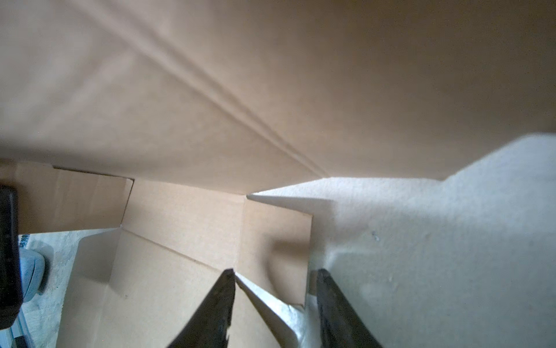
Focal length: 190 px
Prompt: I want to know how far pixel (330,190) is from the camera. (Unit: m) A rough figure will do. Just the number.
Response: 0.11

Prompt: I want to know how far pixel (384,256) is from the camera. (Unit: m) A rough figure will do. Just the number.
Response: 0.09

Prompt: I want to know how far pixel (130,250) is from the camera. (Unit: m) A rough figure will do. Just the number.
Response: 0.20

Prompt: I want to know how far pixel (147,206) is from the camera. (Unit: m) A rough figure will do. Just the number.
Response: 0.19

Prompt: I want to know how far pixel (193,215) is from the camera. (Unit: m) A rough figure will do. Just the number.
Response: 0.16

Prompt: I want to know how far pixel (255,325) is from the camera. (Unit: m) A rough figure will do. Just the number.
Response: 0.12

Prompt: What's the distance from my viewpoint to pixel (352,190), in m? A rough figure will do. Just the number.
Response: 0.10

